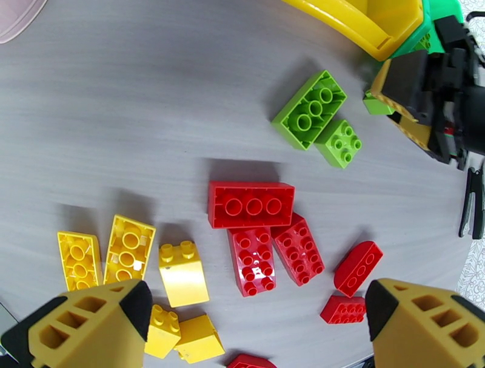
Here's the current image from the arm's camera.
Suppose a fan blew on the yellow bin located at x=388, y=16 from the side that faces the centre of the picture. Which way would it get pushed, left or right? -> right
If the gripper is at the image centre, which way, left or right, must it move in the image to get away from the yellow bin located at x=388, y=16? -> left
